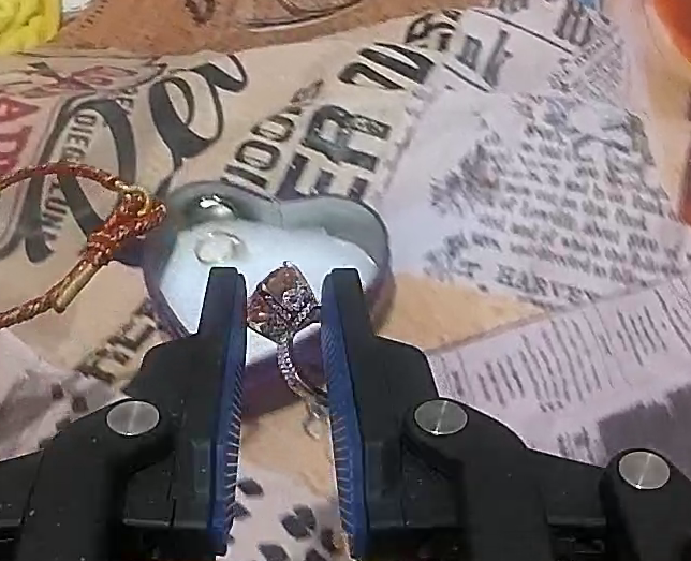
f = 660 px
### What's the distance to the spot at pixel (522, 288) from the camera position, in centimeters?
29 centimeters

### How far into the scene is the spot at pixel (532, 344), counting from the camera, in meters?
0.27 meters

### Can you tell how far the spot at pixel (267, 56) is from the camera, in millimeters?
403 millimeters

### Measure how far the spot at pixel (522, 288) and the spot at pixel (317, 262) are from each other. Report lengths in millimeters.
92 millimeters

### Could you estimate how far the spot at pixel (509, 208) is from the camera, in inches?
12 inches

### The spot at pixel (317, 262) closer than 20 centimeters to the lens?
no

